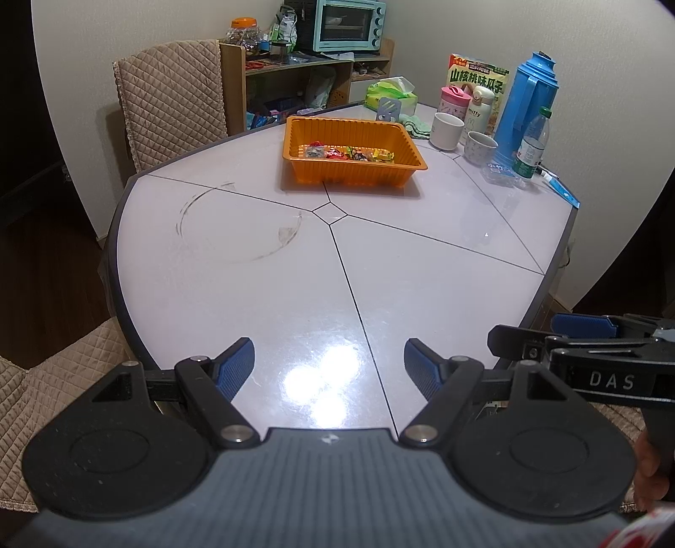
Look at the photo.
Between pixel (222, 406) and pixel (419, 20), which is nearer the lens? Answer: pixel (222, 406)
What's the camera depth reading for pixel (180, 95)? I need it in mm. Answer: 1015 mm
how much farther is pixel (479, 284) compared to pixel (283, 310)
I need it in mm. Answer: 62 mm
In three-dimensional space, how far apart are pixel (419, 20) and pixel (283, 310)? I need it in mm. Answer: 1596 mm
